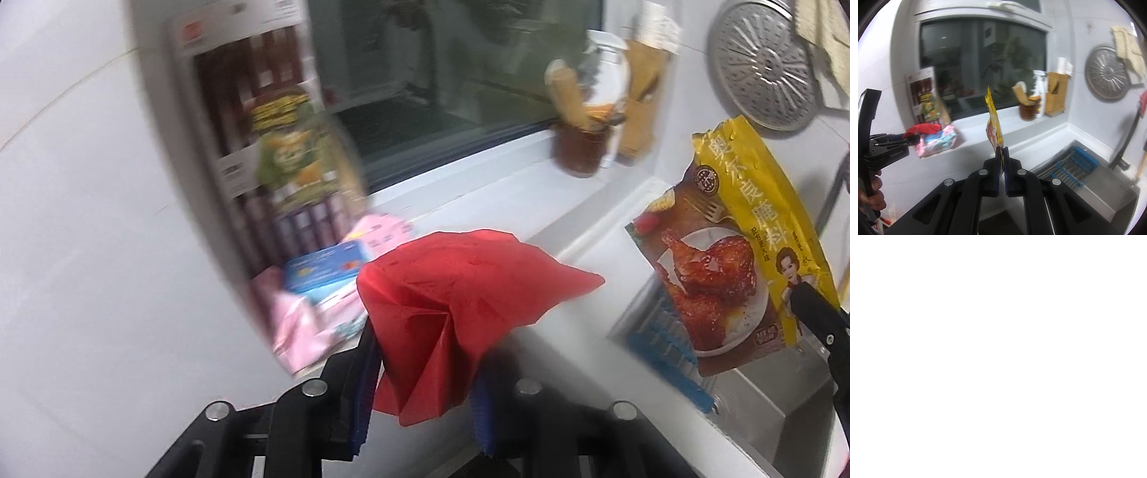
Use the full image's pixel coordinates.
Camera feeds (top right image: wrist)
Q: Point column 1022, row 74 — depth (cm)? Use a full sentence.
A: The z-distance from the camera to point column 1022, row 74 is 58.3 cm.
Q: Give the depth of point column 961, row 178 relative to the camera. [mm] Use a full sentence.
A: Measured from the camera, point column 961, row 178 is 459 mm away.
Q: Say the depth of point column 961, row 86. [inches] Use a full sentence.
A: The camera is separated from point column 961, row 86 by 18.1 in.
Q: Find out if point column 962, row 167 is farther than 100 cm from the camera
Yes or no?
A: No
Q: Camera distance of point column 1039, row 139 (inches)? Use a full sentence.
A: The distance between the lens and point column 1039, row 139 is 23.3 in.
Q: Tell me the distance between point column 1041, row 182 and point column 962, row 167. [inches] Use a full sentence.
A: The direct distance between point column 1041, row 182 and point column 962, row 167 works out to 17.4 in.
